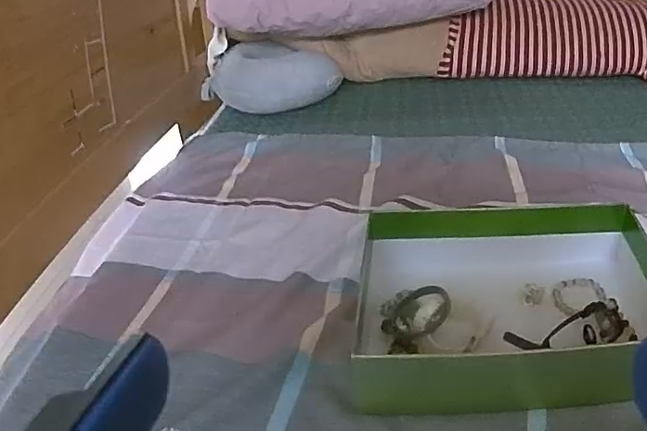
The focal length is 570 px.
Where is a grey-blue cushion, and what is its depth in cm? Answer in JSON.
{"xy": [272, 75], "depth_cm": 99.3}
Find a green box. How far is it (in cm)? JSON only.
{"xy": [491, 387], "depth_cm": 41.3}
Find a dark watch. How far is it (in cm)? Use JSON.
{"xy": [420, 305], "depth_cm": 50.5}
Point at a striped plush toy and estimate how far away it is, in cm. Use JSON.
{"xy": [582, 44], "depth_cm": 110.4}
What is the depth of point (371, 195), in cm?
74.4
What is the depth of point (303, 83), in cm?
100.9
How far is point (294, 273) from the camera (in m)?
0.60
